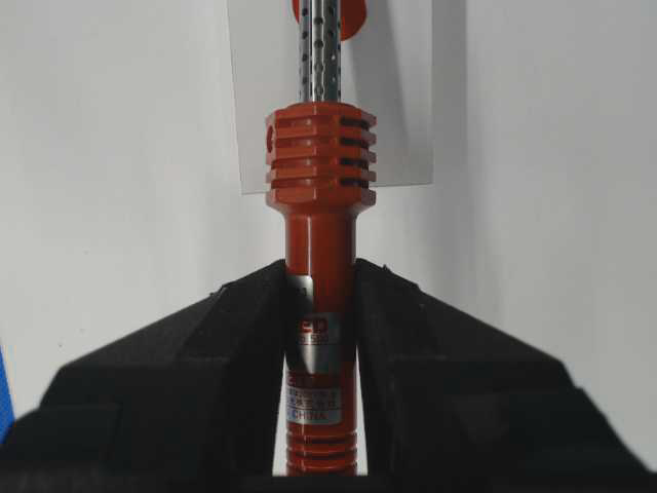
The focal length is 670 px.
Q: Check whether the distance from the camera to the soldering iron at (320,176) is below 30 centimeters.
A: Yes.
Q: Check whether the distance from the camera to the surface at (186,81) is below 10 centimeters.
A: No.
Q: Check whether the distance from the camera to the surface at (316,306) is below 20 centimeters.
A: Yes.
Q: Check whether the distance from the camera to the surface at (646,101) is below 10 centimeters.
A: No.
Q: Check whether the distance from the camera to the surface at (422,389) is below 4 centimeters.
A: No.
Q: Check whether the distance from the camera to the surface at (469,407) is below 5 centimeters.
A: No.
